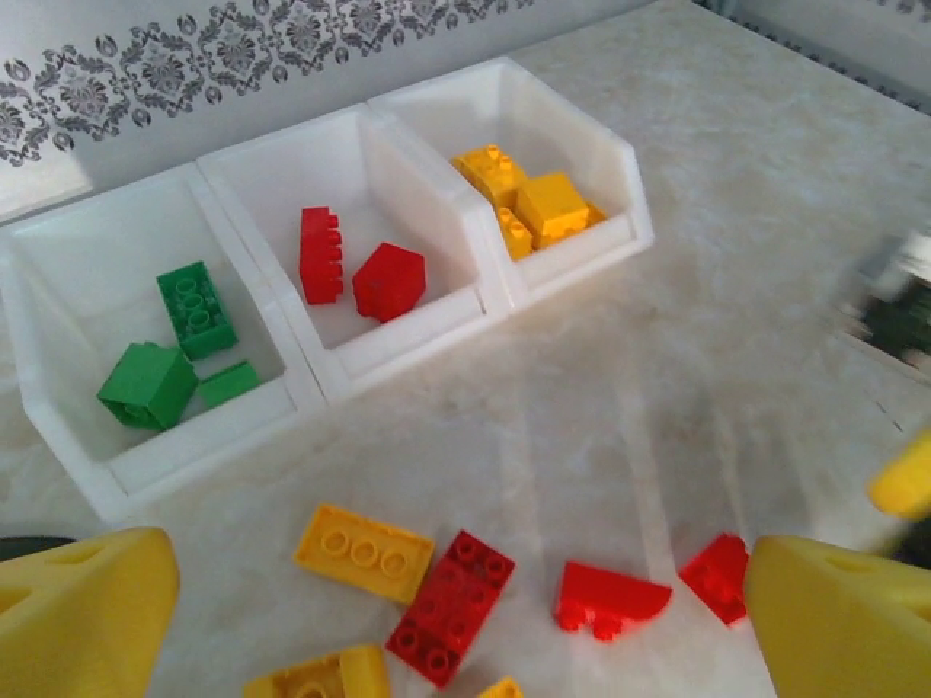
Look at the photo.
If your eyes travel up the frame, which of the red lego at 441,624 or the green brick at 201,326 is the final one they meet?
The green brick

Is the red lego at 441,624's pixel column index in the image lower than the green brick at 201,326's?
No

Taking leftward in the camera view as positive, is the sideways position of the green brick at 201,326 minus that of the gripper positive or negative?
Positive

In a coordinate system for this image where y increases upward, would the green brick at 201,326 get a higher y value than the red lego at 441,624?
Yes

